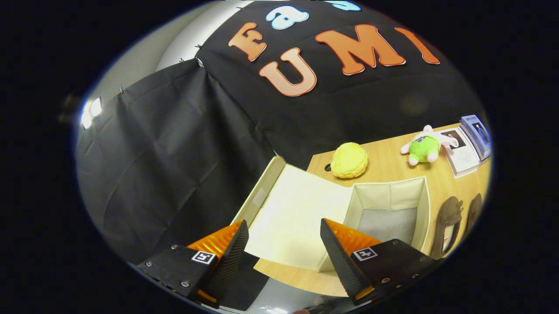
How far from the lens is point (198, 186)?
2.343 ft

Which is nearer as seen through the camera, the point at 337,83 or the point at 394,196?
the point at 394,196

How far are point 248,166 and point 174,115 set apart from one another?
656 millimetres

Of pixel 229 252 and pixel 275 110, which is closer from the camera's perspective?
pixel 229 252

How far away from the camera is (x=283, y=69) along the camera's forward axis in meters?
0.639

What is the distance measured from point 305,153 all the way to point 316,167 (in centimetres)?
27.5

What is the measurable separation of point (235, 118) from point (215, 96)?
26.8 centimetres

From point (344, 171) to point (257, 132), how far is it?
0.709m

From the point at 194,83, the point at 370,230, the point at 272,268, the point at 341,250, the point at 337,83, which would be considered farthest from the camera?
the point at 194,83

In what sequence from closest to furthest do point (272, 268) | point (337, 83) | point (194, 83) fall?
1. point (272, 268)
2. point (337, 83)
3. point (194, 83)

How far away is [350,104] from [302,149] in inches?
20.45

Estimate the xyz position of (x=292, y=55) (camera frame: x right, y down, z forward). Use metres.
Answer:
(0.051, -0.647, 0.545)

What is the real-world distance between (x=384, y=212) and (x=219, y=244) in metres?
0.450

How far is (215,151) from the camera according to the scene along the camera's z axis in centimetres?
80.4

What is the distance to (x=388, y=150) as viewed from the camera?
527 millimetres

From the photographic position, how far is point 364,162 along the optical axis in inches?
19.44

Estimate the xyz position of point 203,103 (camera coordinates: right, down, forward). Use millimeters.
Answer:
(-540, -463, 789)

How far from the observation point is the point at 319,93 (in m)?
0.668

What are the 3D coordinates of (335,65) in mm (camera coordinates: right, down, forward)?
(252, -538, 497)

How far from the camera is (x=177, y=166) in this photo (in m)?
0.654

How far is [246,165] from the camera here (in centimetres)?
96.4

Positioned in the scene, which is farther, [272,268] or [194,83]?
[194,83]

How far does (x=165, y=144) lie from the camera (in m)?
0.620
